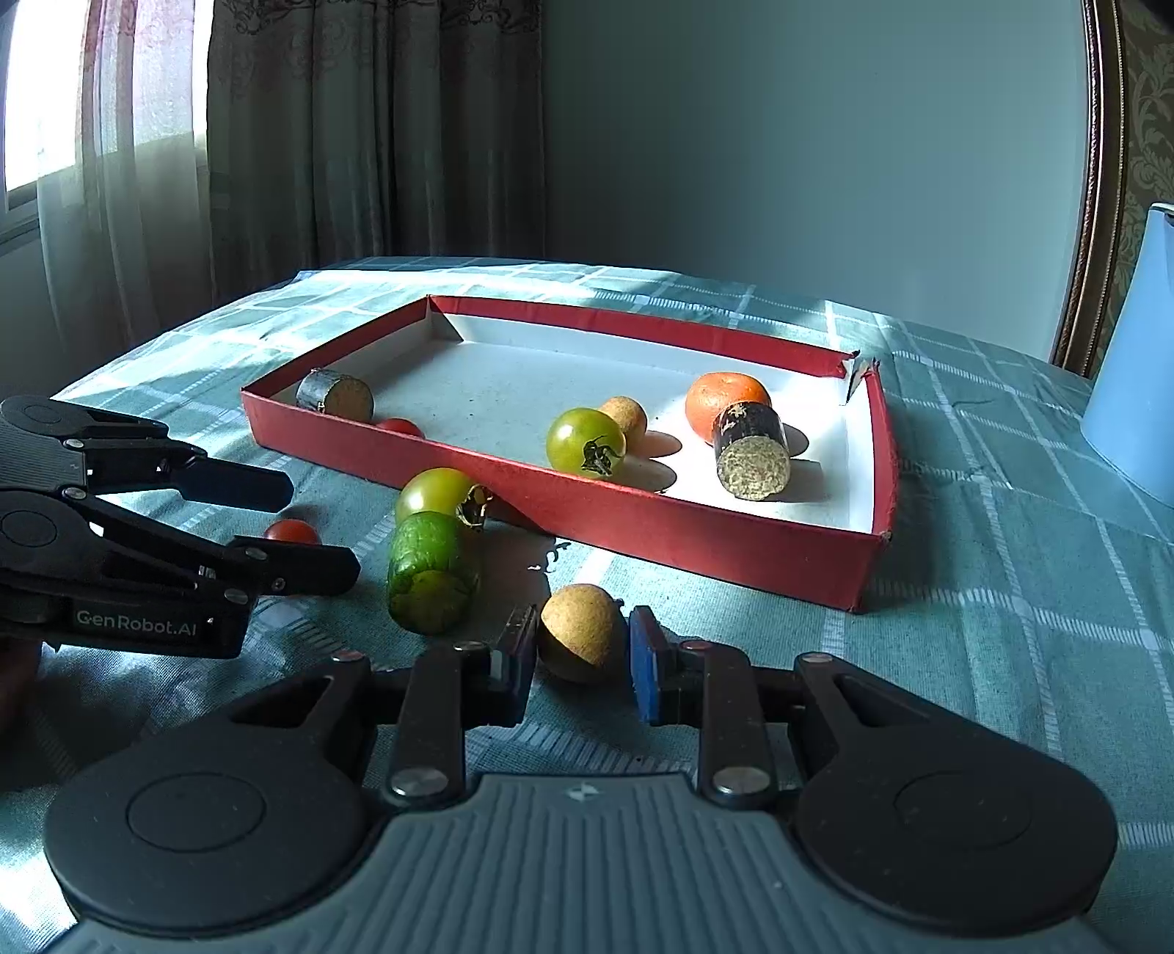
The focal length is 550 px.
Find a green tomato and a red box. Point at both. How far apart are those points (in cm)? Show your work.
Green tomato: at (585, 441), depth ≈ 22.7 cm
Red box: at (705, 533), depth ≈ 18.4 cm
Difference in the image plane ≈ 5.3 cm
Depth difference = 22.7 − 18.4 = 4.3 cm
Distance = √(difference in the image plane² + depth difference²) = √(5.3² + 4.3²) = 6.8 cm
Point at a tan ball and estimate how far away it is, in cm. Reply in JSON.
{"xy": [580, 641], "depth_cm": 13.4}
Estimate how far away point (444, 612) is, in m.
0.169
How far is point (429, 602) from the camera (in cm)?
16.6
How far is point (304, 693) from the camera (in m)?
0.075
